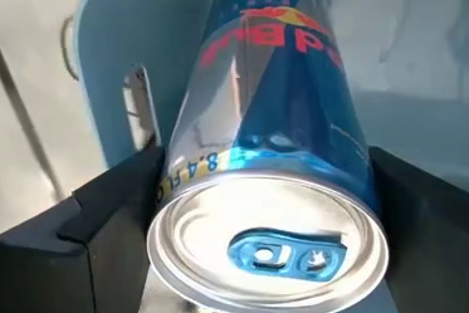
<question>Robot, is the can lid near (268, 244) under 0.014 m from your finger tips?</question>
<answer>no</answer>
